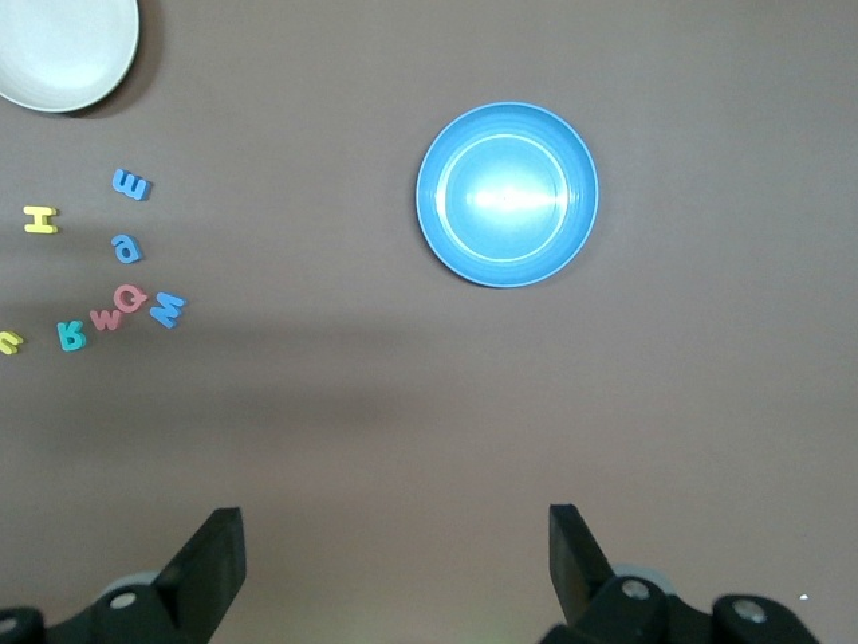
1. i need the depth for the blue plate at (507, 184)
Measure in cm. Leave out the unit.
57.8
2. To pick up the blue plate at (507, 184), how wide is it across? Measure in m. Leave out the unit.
0.195
